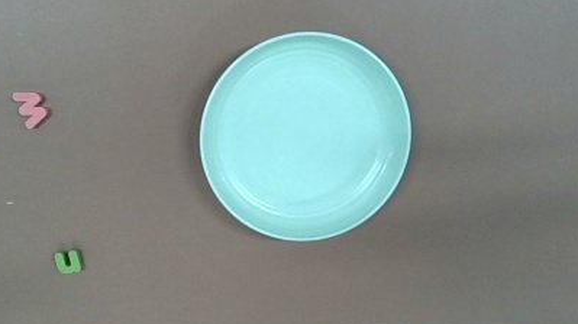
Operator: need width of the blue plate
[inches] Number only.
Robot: 7.8
